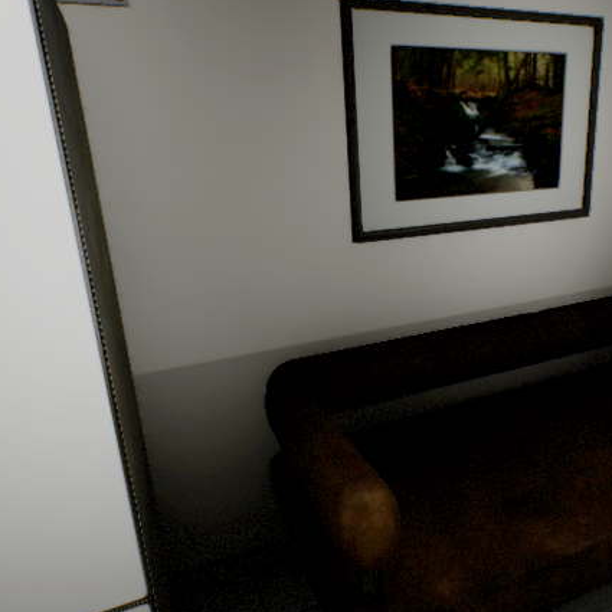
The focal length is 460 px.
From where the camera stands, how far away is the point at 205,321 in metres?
1.78

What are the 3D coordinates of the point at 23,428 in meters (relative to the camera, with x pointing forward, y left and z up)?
(1.03, 0.60, -0.26)

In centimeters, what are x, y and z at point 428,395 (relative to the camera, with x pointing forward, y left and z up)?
(219, -59, -43)

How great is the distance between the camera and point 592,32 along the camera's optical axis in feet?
6.69

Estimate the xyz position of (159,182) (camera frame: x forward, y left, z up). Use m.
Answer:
(1.63, 0.50, 0.43)

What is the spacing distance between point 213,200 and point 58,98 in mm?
751

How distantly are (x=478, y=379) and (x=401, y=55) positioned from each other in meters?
1.52

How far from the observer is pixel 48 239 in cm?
97

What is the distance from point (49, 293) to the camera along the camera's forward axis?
0.99 meters

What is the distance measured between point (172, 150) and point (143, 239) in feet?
1.06

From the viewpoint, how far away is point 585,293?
238cm

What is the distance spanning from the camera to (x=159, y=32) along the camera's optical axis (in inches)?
60.2

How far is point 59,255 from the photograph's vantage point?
979 mm

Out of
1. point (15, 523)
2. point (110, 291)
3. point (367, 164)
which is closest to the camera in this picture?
point (15, 523)

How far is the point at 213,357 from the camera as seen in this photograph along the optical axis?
1819mm

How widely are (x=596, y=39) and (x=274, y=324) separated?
1.96m

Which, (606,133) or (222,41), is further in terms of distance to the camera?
(606,133)

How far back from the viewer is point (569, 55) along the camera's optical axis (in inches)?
79.8

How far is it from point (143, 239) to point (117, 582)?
1.04 m

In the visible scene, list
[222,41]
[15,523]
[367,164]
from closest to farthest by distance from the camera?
[15,523] → [222,41] → [367,164]

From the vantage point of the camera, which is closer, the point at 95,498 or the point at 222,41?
the point at 95,498

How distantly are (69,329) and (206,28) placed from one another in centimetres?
114
